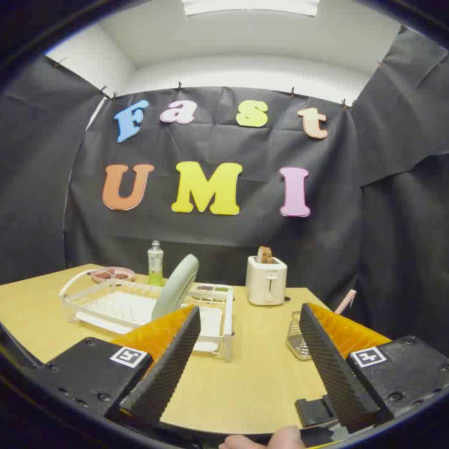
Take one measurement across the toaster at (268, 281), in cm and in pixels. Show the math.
Real size ≈ 13.9 cm
Edge pixels: (245, 280), (286, 282)
Size in the image = sqrt((286 - 245)^2 + (282 - 280)^2) = 41 px
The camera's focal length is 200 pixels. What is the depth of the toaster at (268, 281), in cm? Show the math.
Distance = focal length * real size / size in the image = 200 * 13.9 / 41 = 67.8 cm
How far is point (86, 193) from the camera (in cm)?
84.9
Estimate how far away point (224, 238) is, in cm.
97.6
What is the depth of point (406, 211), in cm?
63.7
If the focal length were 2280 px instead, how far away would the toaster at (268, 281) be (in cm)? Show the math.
Distance = focal length * real size / size in the image = 2280 * 13.9 / 41 = 773.0 cm
